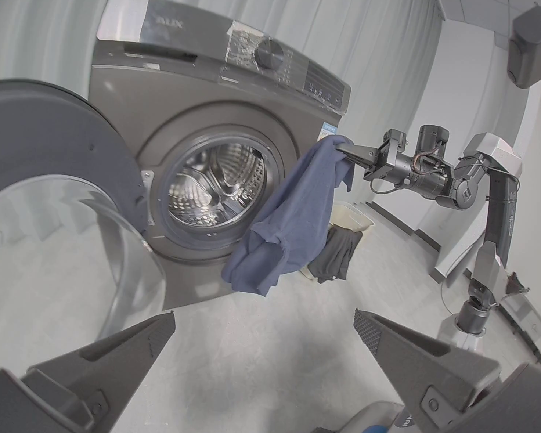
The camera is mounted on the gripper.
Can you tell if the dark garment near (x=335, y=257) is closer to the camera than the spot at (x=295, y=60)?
no

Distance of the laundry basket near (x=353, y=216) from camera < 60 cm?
no

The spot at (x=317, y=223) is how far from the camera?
36.9 cm

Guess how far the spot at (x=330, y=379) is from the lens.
56.7 cm

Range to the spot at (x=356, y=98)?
124.3 cm

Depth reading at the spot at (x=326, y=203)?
35.9 cm

